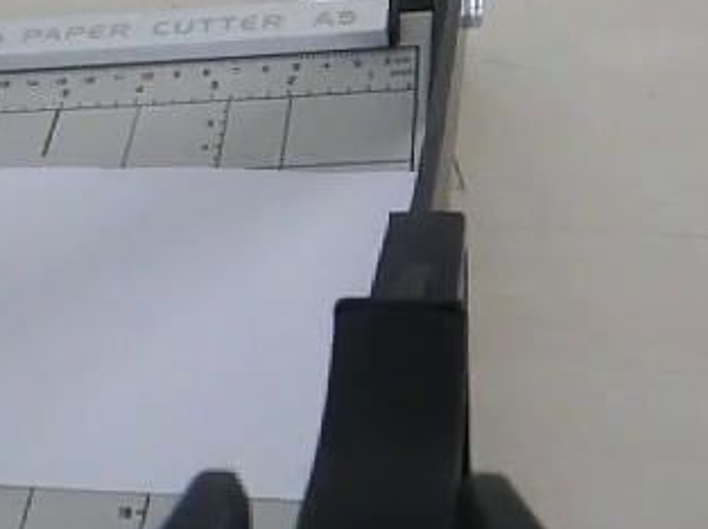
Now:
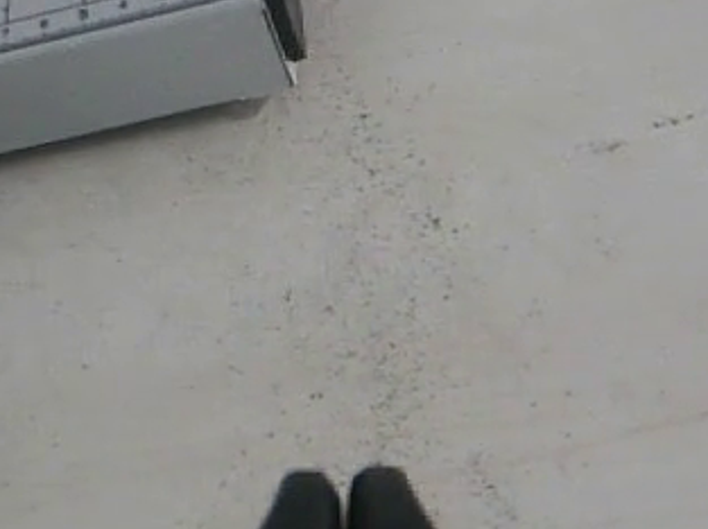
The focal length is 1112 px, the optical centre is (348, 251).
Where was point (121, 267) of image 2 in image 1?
out of view
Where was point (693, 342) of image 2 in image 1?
out of view
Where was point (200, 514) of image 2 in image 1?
out of view
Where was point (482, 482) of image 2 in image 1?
out of view
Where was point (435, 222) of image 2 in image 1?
out of view
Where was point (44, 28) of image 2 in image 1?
out of view
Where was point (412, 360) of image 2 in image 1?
out of view
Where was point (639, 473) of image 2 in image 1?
out of view
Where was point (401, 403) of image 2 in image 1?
out of view
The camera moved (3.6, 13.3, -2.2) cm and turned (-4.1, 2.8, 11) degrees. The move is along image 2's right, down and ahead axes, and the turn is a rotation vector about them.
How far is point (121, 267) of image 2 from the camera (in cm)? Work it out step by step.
Same point in image 1: out of view, so can't triangulate
Depth: about 27.2 cm
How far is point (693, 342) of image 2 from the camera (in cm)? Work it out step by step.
Same point in image 1: out of view, so can't triangulate
Depth: about 22.7 cm
